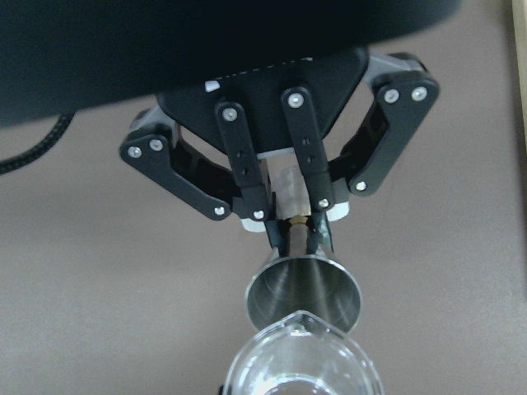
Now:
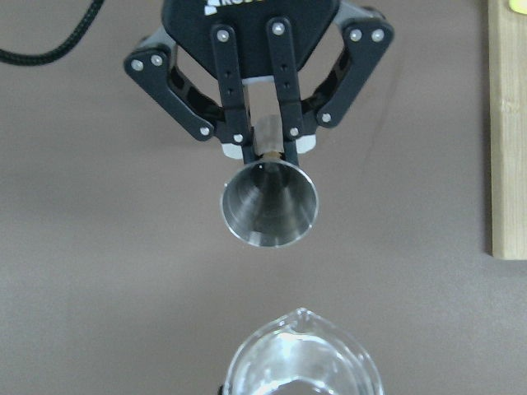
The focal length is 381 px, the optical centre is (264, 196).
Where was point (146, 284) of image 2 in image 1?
[154, 351]
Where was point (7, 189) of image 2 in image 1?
[10, 257]
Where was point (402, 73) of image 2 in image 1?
hidden
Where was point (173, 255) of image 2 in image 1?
[180, 319]
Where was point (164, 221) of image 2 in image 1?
[169, 283]
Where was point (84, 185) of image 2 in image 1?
[85, 249]
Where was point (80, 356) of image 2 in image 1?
out of view
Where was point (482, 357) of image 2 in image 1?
out of view
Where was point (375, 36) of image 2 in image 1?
moved
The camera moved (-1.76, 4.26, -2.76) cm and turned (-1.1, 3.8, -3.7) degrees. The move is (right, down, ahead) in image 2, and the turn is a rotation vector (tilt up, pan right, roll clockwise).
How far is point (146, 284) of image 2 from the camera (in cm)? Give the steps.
Match in image 1: (154, 351)
Lens distortion: small
With the camera's turn undone = (154, 351) rotated by (1.1, -3.8, 3.7) degrees = (117, 338)
Shift in y = 338 − 284 = 54 px
Pixels from centre = 338 − 196 = 142 px
Depth = (focal length × move down − pixels from centre × move ahead) ÷ shift = (381 × 4.26 − 142 × (-2.76)) ÷ 54 = (1623.06 − (-391.92)) ÷ 54 = 2014.98 ÷ 54 = 37.3 cm
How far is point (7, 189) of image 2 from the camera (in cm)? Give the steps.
Match in image 1: (10, 257)
Lens distortion: small
With the camera's turn undone = (10, 257) rotated by (1.1, -3.8, 3.7) degrees = (-31, 234)
Shift in y = 234 − 189 = 45 px
Pixels from centre = 234 − 196 = 38 px
Depth = (focal length × move down − pixels from centre × move ahead) ÷ shift = (381 × 4.26 − 38 × (-2.76)) ÷ 45 = (1623.06 − (-104.88)) ÷ 45 = 1727.94 ÷ 45 = 38.4 cm
